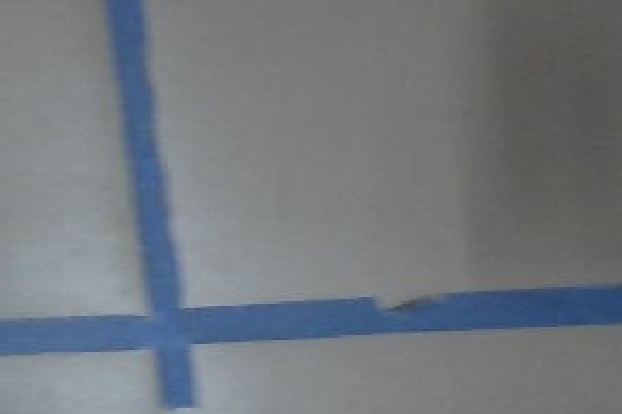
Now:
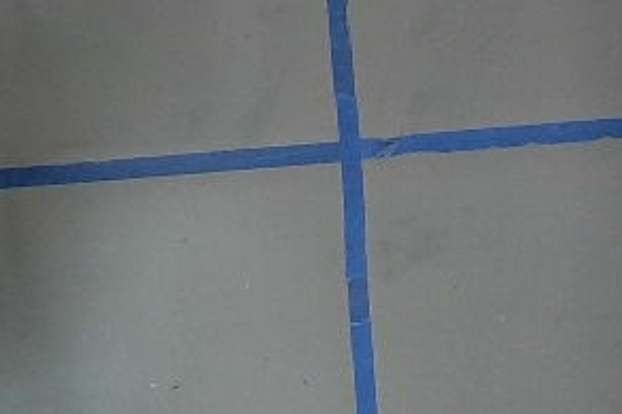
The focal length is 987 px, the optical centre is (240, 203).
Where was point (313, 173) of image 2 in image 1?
out of view
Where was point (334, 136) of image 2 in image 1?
out of view
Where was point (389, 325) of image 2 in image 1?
out of view
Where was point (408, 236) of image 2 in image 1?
out of view
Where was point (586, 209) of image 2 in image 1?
out of view
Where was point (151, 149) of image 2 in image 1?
out of view
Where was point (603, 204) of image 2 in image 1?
out of view
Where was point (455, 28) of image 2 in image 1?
out of view
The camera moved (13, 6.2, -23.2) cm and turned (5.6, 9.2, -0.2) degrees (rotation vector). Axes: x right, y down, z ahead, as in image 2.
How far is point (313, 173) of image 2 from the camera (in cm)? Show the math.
Match in image 1: out of view, so can't triangulate
Depth by eye ~ 47.6 cm
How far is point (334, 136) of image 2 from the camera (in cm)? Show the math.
Match in image 1: out of view, so can't triangulate
Depth by eye ~ 47.4 cm
